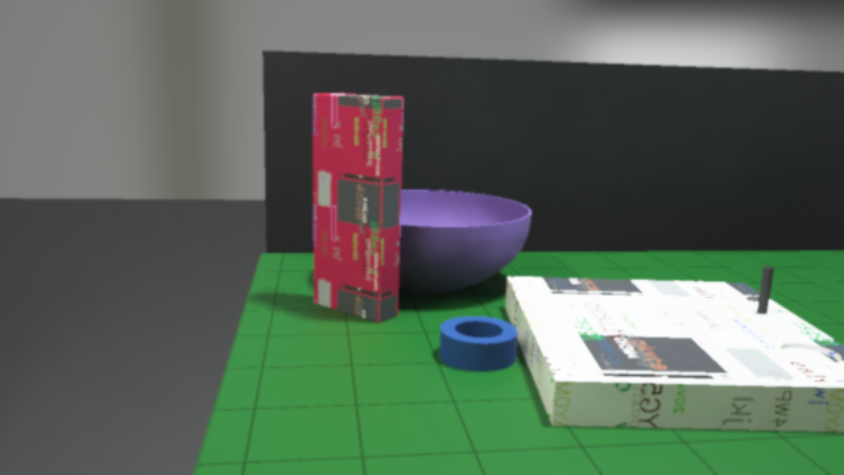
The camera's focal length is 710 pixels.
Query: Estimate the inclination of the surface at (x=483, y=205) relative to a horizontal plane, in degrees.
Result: 86 degrees
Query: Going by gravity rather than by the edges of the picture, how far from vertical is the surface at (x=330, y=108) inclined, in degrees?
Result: 0 degrees
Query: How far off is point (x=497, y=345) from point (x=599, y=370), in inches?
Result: 3 inches
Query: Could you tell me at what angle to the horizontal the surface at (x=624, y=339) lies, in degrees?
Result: 0 degrees
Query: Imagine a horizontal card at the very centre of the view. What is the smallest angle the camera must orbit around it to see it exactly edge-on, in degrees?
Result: 13 degrees
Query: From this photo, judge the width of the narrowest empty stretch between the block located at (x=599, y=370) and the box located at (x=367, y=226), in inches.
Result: 3 inches
